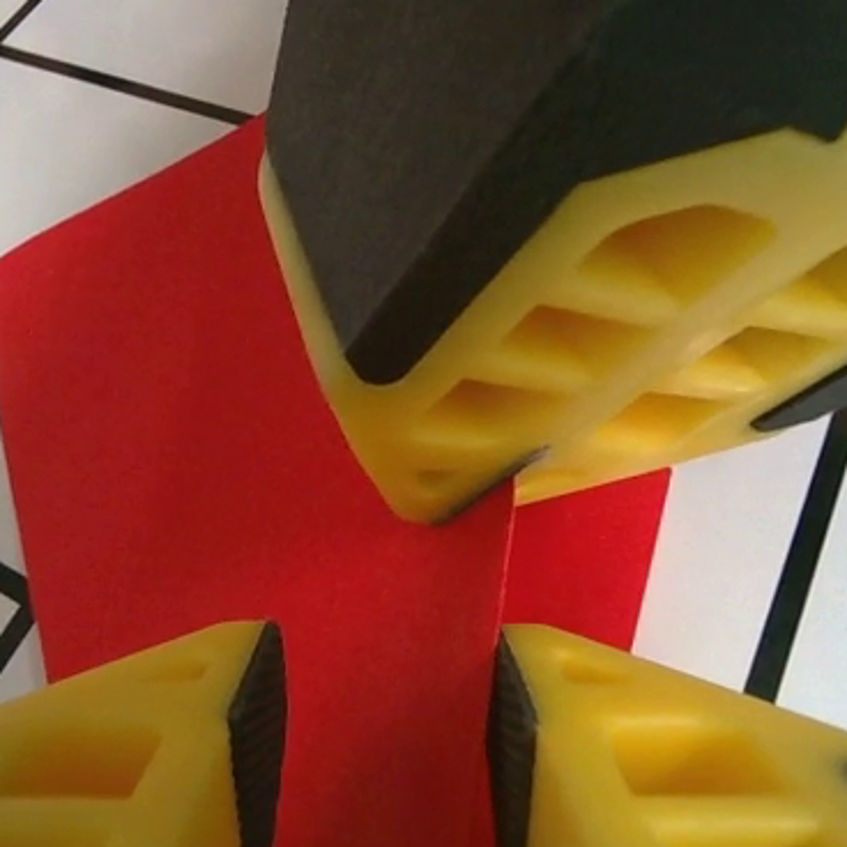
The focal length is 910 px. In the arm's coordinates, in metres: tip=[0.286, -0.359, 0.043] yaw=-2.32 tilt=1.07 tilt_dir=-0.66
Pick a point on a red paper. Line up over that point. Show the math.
Red paper: pixel (194, 491)
Going straight down, the gripper lands at: (411, 710)
Offset right in the image ≈ -0.033 m
Offset up in the image ≈ 0.034 m
Image right, in the arm's axes = (cos(yaw), sin(yaw)) = (cos(-2.32), sin(-2.32)) = (-0.681, -0.732)
Image up, in the arm's axes = (-sin(yaw), cos(yaw)) = (0.732, -0.681)
Move = offset right × image right + offset up × image up = -0.033 × (-0.681, -0.732) + 0.034 × (0.732, -0.681) = (0.047, 0.001) m
Target = tip + move = (0.286, -0.359) + (0.047, 0.001) = (0.333, -0.358) m
Length of the move = √(0.047² + 0.001²) = 0.047 m
Lined up before the move (within 0.02 m)? 0.047 ≥ 0.02, so no
